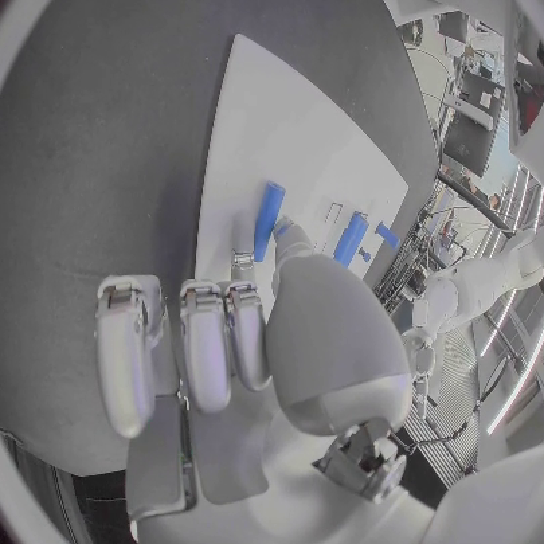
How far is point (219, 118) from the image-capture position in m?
0.086

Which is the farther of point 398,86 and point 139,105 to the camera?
point 398,86

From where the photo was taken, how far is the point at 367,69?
11.2 cm

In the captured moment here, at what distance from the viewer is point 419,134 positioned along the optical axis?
229 mm

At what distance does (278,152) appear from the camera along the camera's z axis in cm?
11.8

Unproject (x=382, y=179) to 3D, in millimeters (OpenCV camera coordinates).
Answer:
(158, -106, 217)

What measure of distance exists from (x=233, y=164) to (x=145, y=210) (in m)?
0.060

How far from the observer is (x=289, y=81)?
92 millimetres

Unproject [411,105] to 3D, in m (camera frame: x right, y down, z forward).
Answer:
(0.207, -0.198, 0.173)

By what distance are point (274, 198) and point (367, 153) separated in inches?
5.29

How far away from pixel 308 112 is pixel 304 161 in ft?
0.105

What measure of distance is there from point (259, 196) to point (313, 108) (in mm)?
69

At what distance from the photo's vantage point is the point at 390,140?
187mm

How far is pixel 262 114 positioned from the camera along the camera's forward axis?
97 mm

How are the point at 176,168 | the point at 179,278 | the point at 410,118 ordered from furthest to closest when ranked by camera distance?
the point at 410,118, the point at 179,278, the point at 176,168

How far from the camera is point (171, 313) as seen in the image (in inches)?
5.79

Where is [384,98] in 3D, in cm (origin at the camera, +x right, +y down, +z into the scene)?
(12.6, -15.6, 14.2)

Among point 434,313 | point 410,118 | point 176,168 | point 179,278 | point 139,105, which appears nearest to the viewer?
point 139,105

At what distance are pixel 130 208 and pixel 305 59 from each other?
13.8 centimetres

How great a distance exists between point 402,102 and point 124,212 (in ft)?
1.027

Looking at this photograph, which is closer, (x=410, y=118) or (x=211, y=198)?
(x=211, y=198)

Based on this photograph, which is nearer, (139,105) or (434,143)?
(139,105)

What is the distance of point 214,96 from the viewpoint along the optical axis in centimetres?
8.1
